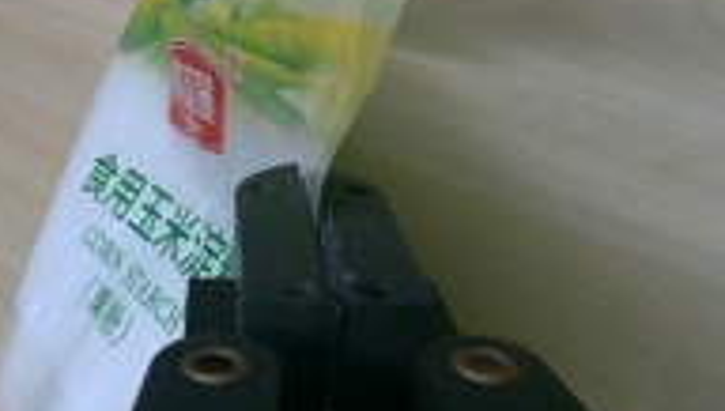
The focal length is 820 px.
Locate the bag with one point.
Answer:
(262,54)

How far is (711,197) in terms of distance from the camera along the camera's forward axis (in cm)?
18.9

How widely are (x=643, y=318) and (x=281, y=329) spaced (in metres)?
0.125

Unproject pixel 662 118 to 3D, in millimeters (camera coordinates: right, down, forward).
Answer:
(67, -20, 199)

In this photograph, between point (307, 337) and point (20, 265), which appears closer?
point (307, 337)

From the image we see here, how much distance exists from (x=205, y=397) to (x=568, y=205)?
0.147 metres

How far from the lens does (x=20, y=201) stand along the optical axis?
0.909 ft

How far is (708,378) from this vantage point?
0.177 metres

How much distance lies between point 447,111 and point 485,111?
0.010m

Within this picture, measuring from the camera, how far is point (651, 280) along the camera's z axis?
18.8cm

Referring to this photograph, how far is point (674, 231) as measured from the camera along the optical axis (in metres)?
0.190

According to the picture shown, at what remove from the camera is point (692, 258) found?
18.6 cm

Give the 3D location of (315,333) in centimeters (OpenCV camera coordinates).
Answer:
(-0.5, 1.2, 8.1)

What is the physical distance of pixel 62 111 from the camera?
0.285 m

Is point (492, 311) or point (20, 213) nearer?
point (492, 311)

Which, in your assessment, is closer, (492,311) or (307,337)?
(307,337)

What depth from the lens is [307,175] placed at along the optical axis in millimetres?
126

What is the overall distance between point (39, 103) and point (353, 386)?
24.9 centimetres
